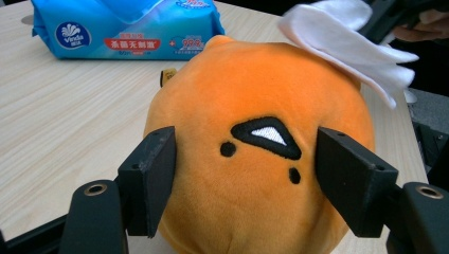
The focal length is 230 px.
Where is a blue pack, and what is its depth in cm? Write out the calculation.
Position in the image: (100, 29)
Edges: (33, 30), (223, 30)
Size in pixels = 223 - 33 = 190 px
Physical size ≈ 20.8 cm
Distance = focal length · physical size / size in pixels = 230 · 20.8 / 190 = 25.2 cm
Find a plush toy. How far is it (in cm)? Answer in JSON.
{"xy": [248, 100], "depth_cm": 8.9}
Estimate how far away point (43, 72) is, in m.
0.251
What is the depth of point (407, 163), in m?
0.204
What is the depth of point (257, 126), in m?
0.086
